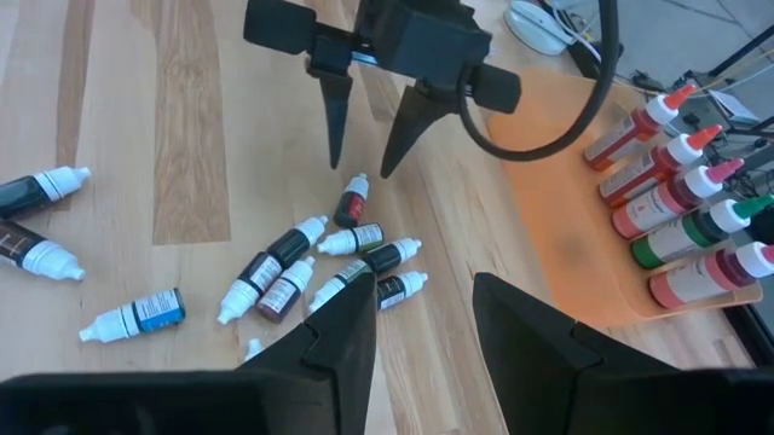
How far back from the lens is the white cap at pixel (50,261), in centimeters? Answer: The white cap at pixel (50,261) sits about 21 cm away.
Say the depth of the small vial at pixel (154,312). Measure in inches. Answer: 8 in or so.
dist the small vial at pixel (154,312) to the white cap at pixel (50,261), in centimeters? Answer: 6 cm
